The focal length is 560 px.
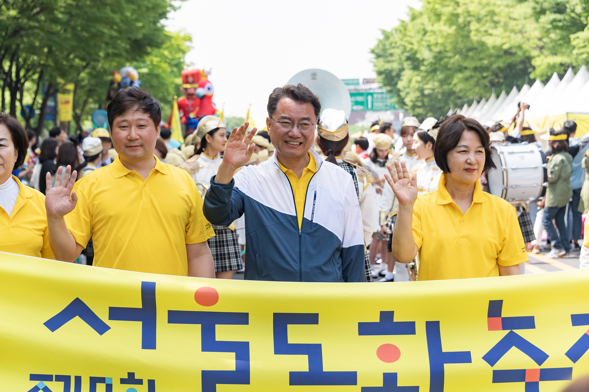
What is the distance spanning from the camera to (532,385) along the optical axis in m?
2.64

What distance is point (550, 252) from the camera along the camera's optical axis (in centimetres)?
991

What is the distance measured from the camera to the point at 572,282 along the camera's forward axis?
2752mm

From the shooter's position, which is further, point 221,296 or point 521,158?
point 521,158

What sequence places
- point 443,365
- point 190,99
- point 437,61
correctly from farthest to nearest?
point 437,61
point 190,99
point 443,365

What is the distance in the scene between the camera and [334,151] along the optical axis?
5297mm

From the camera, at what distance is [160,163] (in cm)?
308

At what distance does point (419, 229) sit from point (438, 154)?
453mm

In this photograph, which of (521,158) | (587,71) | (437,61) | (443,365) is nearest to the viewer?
(443,365)

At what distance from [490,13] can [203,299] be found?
32787 millimetres

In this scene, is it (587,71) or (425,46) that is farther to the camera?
(425,46)

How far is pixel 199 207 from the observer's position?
309 cm

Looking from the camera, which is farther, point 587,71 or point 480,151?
point 587,71

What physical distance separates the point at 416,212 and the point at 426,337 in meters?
0.71

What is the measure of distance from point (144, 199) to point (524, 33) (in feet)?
103

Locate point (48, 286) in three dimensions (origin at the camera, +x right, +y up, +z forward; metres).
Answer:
(-1.20, -0.44, 2.72)

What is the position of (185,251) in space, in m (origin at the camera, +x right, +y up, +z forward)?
(-0.60, -0.30, 3.04)

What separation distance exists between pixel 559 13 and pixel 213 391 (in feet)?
84.5

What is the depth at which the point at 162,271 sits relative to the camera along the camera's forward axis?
2.94 m

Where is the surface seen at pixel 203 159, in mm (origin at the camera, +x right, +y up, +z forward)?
(-1000, 403, 6113)

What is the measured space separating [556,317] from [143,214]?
2138 mm

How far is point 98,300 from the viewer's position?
8.90ft

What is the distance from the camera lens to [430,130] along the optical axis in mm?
6363
